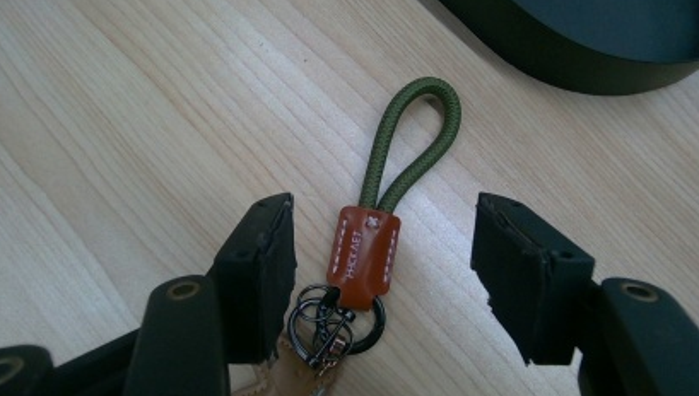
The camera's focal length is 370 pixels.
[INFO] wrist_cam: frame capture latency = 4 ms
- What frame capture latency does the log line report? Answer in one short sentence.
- The frame capture latency is 4 ms.
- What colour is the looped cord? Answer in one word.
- Green
- Which has the lower depth value, pixel (200, 284) or the keychain near (368, 251)?
- pixel (200, 284)
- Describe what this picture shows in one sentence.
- Two open black gripper jaws are on either side of a keychain with a green cord loop, a brown tab and dark metal rings, lying on a light wood-grain surface with part of a dark, curved-edged container at the top right.
- How much deeper does pixel (110, 89) sit in the image than pixel (298, 362) (m)?
- around 0.027 m
- Compute the depth of pixel (241, 81) in camera coordinates. [m]
- around 0.171 m
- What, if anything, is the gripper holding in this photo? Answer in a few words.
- Nothing; its jaws are open
- please estimate depth for pixel (29, 185)
[m]
- around 0.162 m
